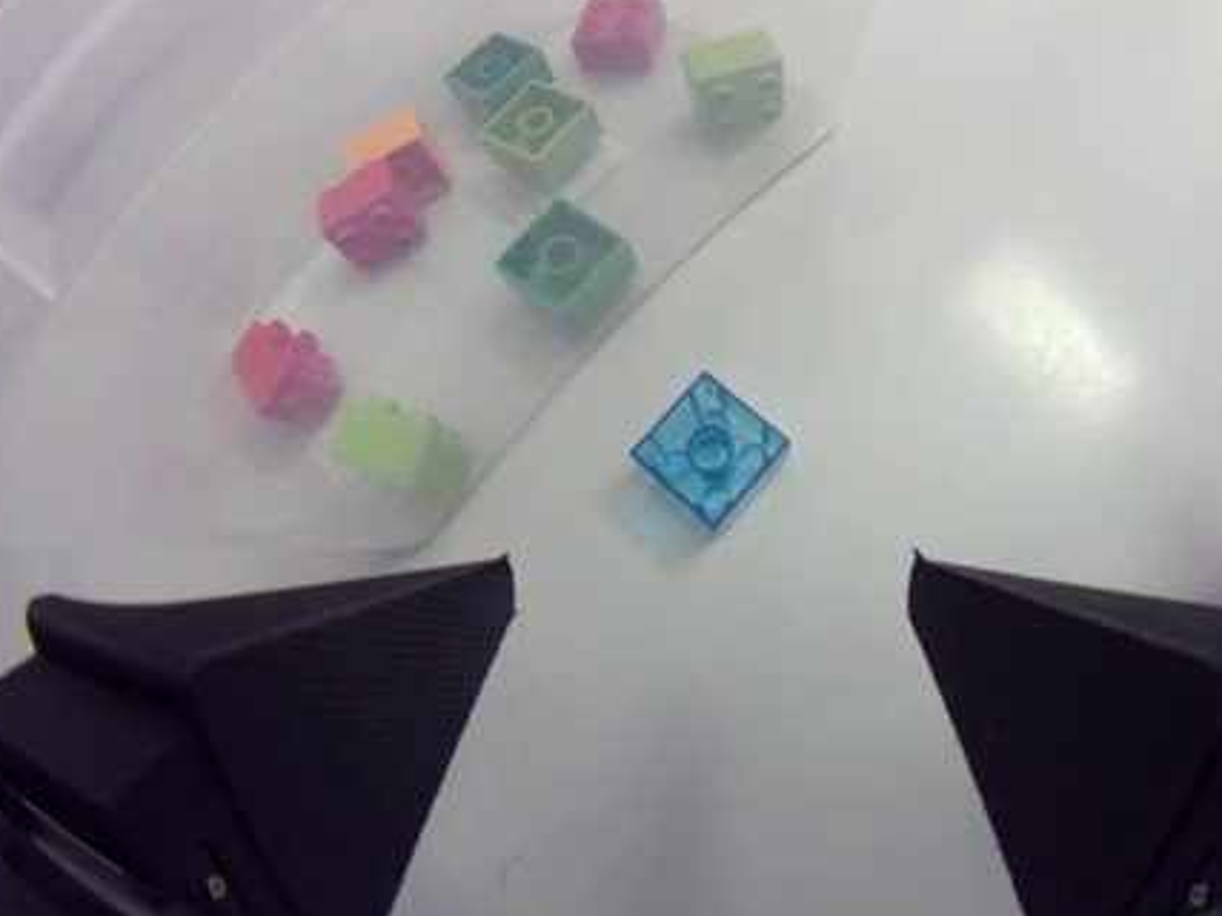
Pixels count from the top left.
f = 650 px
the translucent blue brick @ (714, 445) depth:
0.177 m.
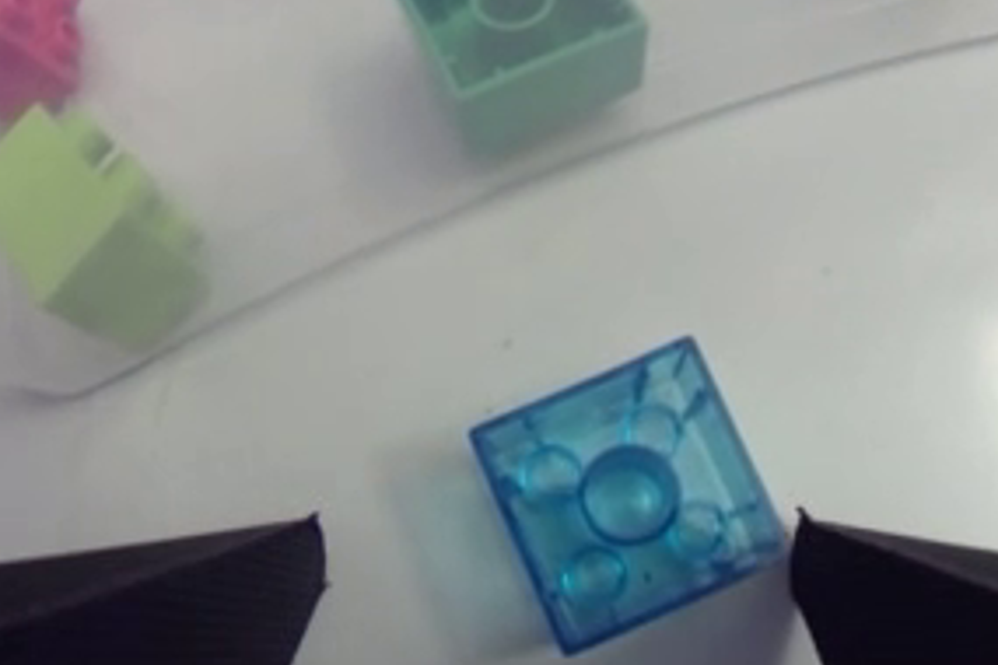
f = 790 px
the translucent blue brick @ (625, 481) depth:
0.098 m.
